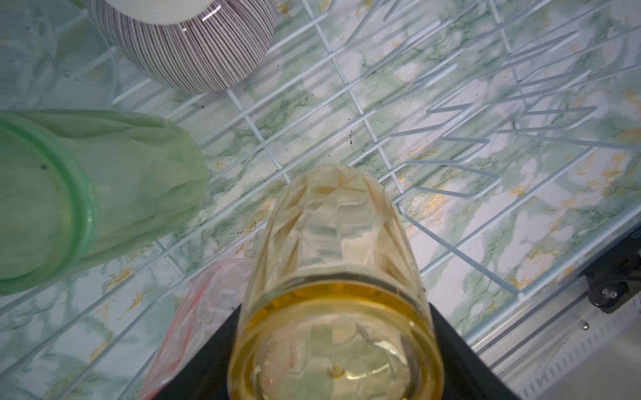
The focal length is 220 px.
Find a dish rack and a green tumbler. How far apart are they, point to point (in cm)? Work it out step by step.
Dish rack: pixel (461, 107), depth ≈ 22.8 cm
Green tumbler: pixel (105, 177), depth ≈ 9.3 cm
Gap in the image plane ≈ 23.4 cm
Depth gap = 22.8 − 9.3 = 13.5 cm
Total distance = √(gap in the image plane² + depth gap²) = √(23.4² + 13.5²) = 27.0 cm
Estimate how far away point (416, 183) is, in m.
0.231
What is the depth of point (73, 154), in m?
0.085
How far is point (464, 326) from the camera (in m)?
0.268
